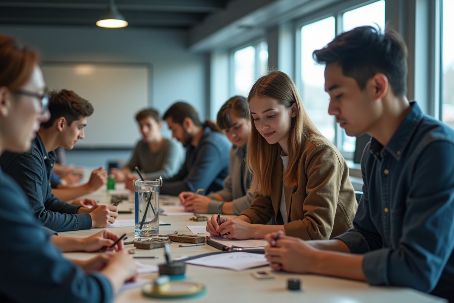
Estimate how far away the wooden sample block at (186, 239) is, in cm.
159.6
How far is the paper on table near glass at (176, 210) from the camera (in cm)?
244.9
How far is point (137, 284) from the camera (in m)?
1.093
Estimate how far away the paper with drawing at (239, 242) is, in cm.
158.4
